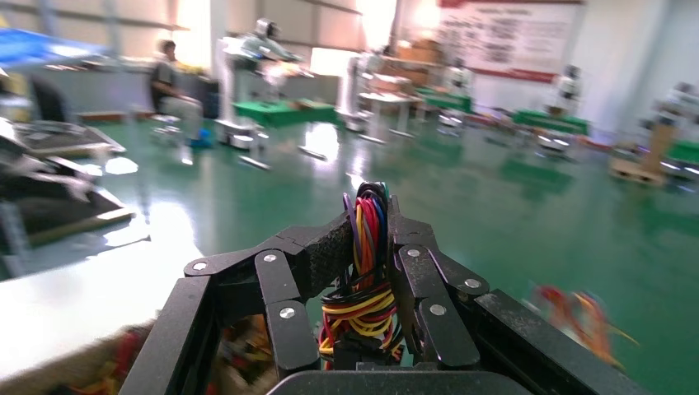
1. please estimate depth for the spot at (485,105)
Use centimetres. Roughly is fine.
That's 571 cm.
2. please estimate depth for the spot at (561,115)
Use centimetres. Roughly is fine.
That's 514 cm.
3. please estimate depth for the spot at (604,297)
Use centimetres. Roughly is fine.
That's 225 cm.
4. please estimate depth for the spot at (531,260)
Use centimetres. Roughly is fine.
That's 260 cm.
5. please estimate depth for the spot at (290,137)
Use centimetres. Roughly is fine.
That's 507 cm.
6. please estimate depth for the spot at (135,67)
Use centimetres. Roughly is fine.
That's 401 cm.
